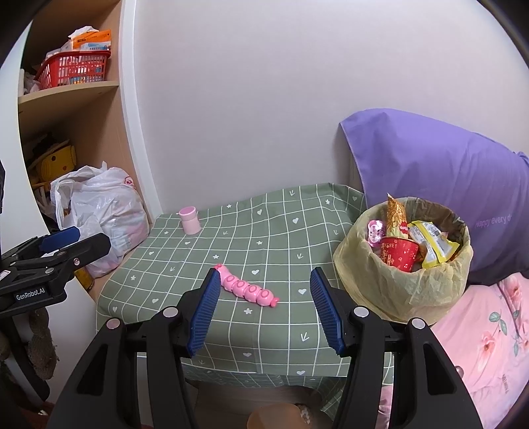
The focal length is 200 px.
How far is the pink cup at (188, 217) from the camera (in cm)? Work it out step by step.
Physical span ~ 8.0 cm
Edges: (186, 206), (193, 234)
Apparent span = sqrt((193 - 186)**2 + (234 - 206)**2) = 29 px
Distance from the camera = focal length * physical span / apparent span = 200 * 8.0 / 29 = 55.2 cm
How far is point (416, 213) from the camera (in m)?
0.345
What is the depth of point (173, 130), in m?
0.515
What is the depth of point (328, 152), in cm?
51.6
